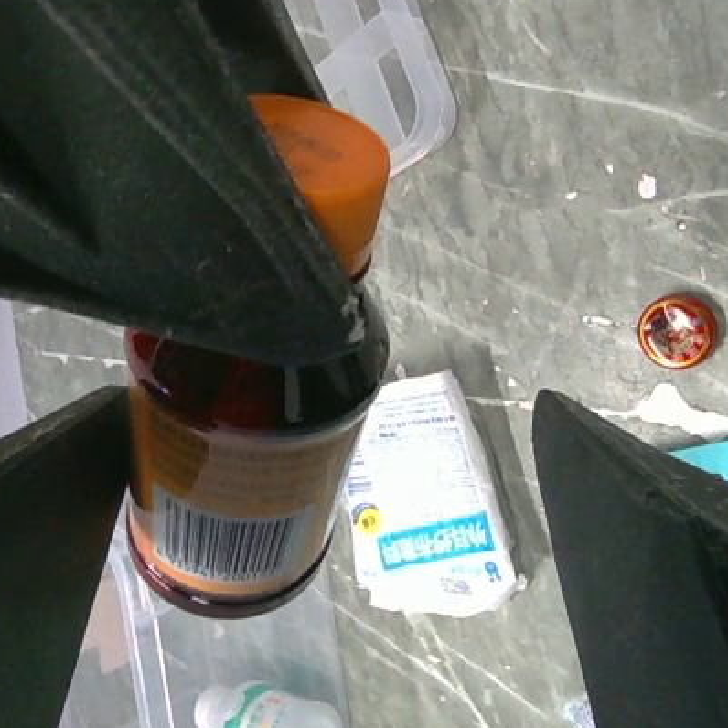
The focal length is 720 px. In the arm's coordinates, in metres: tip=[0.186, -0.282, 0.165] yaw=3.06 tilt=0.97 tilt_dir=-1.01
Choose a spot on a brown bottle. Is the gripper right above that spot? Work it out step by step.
Brown bottle: at (244, 441)
Spot straight below the gripper: (368, 407)
Gap right in the picture ≈ 0.013 m (measured in the arm's xy plane; from this camera angle, the point appears left of the landing spot)
Gap up in the picture ≈ 0.007 m (measured in the arm's xy plane; from this camera angle, the point appears below the landing spot)
Picture right, in the arm's axes = (cos(yaw), sin(yaw)) = (cos(3.06), sin(3.06)) = (-0.997, 0.082)
Picture up, in the arm's axes = (-sin(yaw), cos(yaw)) = (-0.082, -0.997)
Move = gap right × picture right + gap up × picture up = 0.013 × (-0.997, 0.082) + 0.007 × (-0.082, -0.997) = (-0.014, -0.006) m
Goal = tip + move = (0.186, -0.282) + (-0.014, -0.006) = (0.172, -0.288) m
Length of the move = √((-0.014)² + (-0.006)²) = 0.015 m
Lined up (within 0.02 m)? 0.015 < 0.02, so yes
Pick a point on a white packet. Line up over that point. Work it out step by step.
White packet: at (430, 542)
Spot straight below the gripper: (368, 407)
Gap right in the picture ≈ -0.086 m (measured in the arm's xy plane; from this camera angle, the point appears right of the landing spot)
Gap up in the picture ≈ -0.106 m
Picture right, in the arm's axes = (cos(yaw), sin(yaw)) = (cos(3.06), sin(3.06)) = (-0.997, 0.082)
Picture up, in the arm's axes = (-sin(yaw), cos(yaw)) = (-0.082, -0.997)
Move = gap right × picture right + gap up × picture up = -0.086 × (-0.997, 0.082) + (-0.106) × (-0.082, -0.997) = (0.094, 0.099) m
Goal = tip + move = (0.186, -0.282) + (0.094, 0.099) = (0.280, -0.183) m
Length of the move = √(0.094² + 0.099²) = 0.137 m
Lined up before the move (within 0.02 m)? 0.137 ≥ 0.02, so no
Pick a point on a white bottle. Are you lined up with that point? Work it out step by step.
White bottle: at (251, 716)
Spot straight below the gripper: (368, 407)
Gap right in the picture ≈ -0.196 m
Gap up in the picture ≈ -0.241 m
Picture right, in the arm's axes = (cos(yaw), sin(yaw)) = (cos(3.06), sin(3.06)) = (-0.997, 0.082)
Picture up, in the arm's axes = (-sin(yaw), cos(yaw)) = (-0.082, -0.997)
Move = gap right × picture right + gap up × picture up = -0.196 × (-0.997, 0.082) + (-0.241) × (-0.082, -0.997) = (0.215, 0.224) m
Goal = tip + move = (0.186, -0.282) + (0.215, 0.224) = (0.401, -0.058) m
Length of the move = √(0.215² + 0.224²) = 0.310 m
Lined up (within 0.02 m)? 0.310 ≥ 0.02, so no
